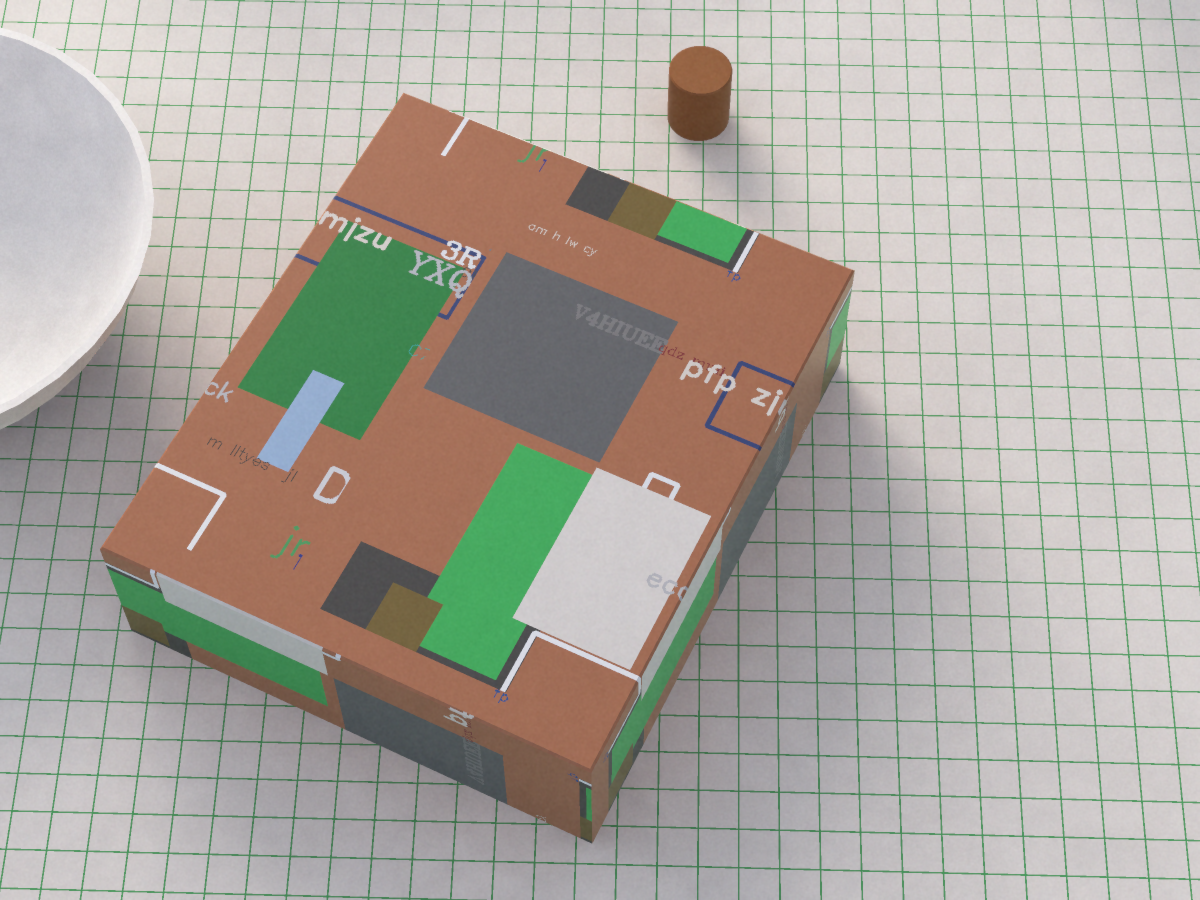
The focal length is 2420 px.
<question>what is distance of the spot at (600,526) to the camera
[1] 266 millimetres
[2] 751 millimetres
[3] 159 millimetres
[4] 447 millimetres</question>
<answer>2</answer>
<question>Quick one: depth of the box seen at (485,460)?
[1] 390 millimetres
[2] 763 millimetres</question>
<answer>2</answer>
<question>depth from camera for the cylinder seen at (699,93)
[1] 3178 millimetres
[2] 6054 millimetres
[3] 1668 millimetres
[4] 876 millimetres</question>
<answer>4</answer>
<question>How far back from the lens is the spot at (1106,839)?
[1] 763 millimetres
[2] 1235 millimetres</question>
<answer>1</answer>
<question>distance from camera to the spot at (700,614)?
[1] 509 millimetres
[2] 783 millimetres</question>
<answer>2</answer>
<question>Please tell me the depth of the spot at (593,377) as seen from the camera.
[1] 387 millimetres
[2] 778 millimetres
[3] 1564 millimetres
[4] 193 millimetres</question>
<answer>2</answer>
